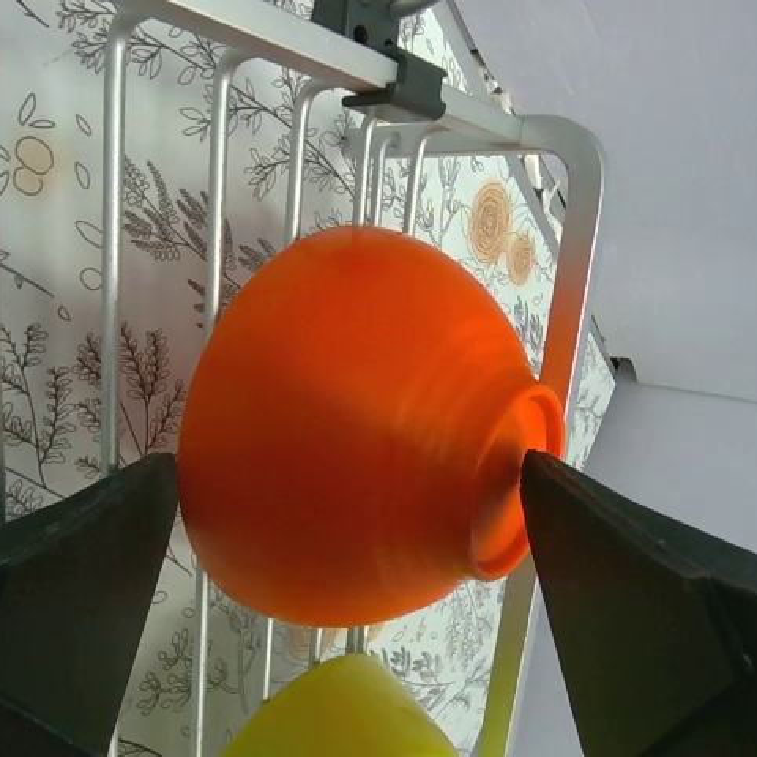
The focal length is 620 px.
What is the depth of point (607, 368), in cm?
47.9
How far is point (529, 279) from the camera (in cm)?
34.8
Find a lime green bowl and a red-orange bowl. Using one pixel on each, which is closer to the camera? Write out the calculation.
Lime green bowl: pixel (344, 710), depth ≈ 18.4 cm
Red-orange bowl: pixel (352, 426), depth ≈ 12.3 cm
Comparison: 12.3 < 18.4
Closer: red-orange bowl
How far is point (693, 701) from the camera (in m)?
0.07
